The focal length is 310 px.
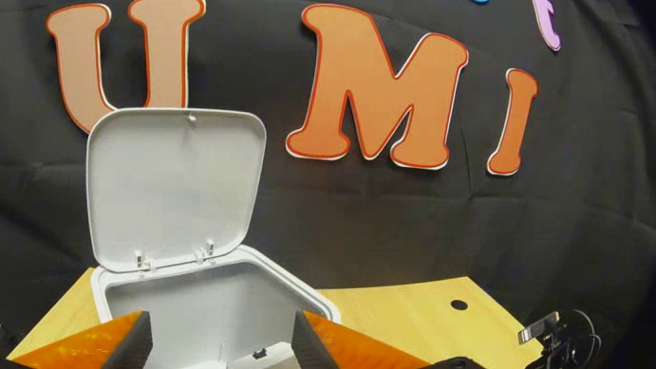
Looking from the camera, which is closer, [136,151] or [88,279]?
[136,151]

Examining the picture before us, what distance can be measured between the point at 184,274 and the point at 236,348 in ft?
0.752

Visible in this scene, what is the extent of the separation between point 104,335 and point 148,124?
0.719 ft

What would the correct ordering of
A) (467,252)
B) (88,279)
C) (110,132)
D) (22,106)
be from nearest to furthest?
(110,132)
(22,106)
(88,279)
(467,252)

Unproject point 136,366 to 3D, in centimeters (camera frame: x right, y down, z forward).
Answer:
(-7.5, 9.6, 9.3)

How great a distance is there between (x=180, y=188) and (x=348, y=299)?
56.4 cm

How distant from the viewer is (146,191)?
266mm

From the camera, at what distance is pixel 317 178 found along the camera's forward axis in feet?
1.906

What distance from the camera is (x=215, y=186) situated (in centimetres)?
33.3

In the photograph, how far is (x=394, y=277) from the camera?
0.754 metres

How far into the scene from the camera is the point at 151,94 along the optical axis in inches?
16.39

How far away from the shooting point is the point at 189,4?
36.3 cm

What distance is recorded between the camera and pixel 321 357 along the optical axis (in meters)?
0.105

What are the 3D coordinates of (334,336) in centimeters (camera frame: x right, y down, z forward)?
(0.9, 7.7, 12.3)

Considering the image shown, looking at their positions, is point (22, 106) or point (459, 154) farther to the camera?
point (459, 154)

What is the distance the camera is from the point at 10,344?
399 mm

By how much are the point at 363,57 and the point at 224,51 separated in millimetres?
248

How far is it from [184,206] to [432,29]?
0.600 meters

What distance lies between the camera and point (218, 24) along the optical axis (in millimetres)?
421

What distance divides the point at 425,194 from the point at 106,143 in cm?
62.7

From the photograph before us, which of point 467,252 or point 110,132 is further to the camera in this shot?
point 467,252

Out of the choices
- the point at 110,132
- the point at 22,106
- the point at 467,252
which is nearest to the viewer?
the point at 110,132

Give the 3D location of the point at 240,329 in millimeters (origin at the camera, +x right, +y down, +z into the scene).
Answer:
(-121, 269, 428)
